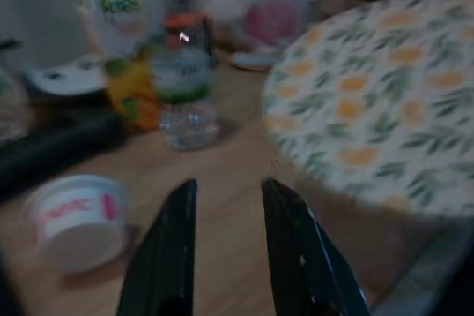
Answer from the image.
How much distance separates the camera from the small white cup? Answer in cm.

22.1 cm.

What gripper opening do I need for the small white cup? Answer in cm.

6.4 cm.

